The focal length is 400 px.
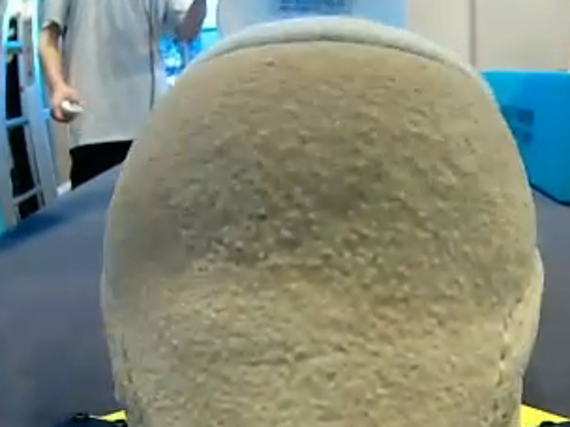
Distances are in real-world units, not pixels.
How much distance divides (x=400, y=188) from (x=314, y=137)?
1.3cm

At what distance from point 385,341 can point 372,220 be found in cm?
1.6

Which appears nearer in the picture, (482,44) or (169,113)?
(169,113)

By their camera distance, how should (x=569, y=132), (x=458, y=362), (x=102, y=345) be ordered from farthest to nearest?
(x=569, y=132)
(x=102, y=345)
(x=458, y=362)

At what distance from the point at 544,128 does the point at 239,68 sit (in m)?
0.438

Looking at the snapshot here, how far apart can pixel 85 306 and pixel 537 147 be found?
472 mm

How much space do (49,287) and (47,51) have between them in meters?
0.935

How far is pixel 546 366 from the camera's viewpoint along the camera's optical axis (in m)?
0.137

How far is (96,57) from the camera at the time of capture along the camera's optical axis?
38.55 inches

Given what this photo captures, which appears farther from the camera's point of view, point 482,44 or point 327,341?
point 482,44

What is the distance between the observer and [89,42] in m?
0.957

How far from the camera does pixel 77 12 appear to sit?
3.019 ft

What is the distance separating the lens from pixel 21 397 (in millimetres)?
145

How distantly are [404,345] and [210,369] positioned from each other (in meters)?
0.026

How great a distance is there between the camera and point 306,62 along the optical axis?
0.053 meters

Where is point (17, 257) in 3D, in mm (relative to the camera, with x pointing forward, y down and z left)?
(317, 34, 260)

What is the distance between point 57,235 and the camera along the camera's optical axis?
0.366 meters

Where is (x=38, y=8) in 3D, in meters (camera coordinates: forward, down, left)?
(1.096, -0.766, 0.921)

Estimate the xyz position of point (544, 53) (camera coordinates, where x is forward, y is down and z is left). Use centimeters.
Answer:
(184.0, -101.0, -148.9)

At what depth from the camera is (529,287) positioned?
0.173 feet

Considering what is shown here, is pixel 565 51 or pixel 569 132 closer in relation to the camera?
pixel 569 132

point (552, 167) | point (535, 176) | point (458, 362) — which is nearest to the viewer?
point (458, 362)

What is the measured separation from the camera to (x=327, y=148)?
0.169 ft
